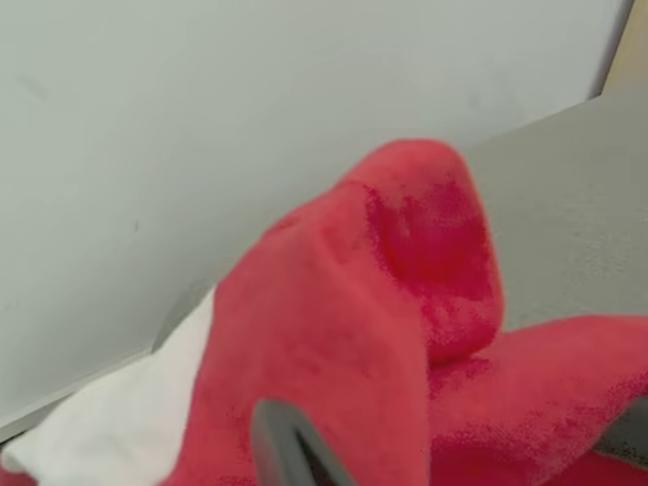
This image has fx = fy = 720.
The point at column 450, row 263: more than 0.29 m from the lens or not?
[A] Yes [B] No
B

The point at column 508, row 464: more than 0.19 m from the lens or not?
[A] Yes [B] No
B

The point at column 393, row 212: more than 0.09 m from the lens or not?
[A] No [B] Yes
B

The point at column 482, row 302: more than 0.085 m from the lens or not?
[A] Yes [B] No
A

